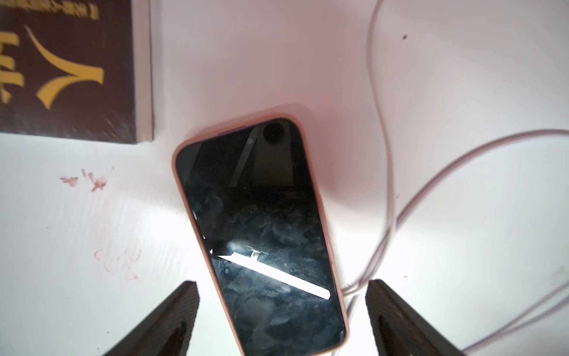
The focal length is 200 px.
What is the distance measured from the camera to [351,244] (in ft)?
0.45

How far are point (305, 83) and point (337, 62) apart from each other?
0.02 m

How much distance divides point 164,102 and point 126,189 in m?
0.05

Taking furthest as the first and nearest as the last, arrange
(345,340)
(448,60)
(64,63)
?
1. (345,340)
2. (448,60)
3. (64,63)

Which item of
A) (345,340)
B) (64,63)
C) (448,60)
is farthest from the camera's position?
(345,340)

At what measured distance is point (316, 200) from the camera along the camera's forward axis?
117 millimetres

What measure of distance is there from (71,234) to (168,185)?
0.07 metres

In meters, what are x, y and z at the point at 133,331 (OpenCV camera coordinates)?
(-0.048, 0.047, 0.065)

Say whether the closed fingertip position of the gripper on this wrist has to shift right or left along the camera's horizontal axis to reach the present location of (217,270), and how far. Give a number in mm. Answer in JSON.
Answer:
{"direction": "left", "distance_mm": 40}

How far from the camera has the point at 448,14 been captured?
0.363 feet

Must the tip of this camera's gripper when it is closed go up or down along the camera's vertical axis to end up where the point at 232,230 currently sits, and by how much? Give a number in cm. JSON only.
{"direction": "up", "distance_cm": 2.1}

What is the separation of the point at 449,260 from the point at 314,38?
0.549ft

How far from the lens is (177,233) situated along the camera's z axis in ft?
0.42

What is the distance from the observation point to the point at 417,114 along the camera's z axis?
0.396ft

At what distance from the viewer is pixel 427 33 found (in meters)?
0.11

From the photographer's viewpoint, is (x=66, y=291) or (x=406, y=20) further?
(x=66, y=291)

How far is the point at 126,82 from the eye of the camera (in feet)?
0.32

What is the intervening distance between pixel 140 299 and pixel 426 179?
20.4 cm

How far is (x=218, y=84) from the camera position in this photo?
0.11 m

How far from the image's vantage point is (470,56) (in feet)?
0.38

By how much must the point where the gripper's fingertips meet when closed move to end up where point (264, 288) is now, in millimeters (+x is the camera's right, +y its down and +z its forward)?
(-12, 16, 31)

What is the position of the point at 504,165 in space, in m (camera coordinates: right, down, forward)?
(0.146, -0.007, 0.130)

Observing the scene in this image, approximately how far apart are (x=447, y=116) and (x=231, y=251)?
0.15 metres

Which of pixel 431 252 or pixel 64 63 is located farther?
pixel 431 252

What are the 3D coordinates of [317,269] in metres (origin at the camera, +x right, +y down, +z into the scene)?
(0.022, 0.055, 0.126)

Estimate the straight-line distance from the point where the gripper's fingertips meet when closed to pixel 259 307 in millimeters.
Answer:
47

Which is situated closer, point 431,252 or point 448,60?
point 448,60
